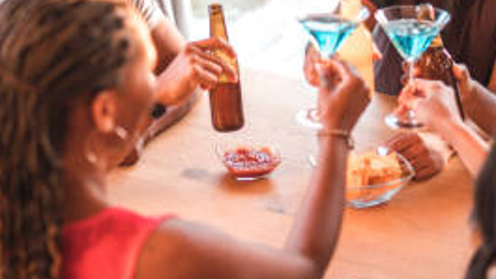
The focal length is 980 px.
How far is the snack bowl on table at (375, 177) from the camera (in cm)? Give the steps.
Edge pixels: (346, 175), (411, 175)
Physical span ≈ 11.1 cm
Span in pixels = 411 − 346 = 65 px
Distance from the camera = focal length × physical span / span in pixels = 980 × 11.1 / 65 = 167.4 cm
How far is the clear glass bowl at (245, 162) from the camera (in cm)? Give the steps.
Edge pixels: (219, 159), (281, 159)
Physical span ≈ 11.4 cm
Span in pixels = 281 − 219 = 62 px
Distance from the camera = focal length × physical span / span in pixels = 980 × 11.4 / 62 = 180.2 cm
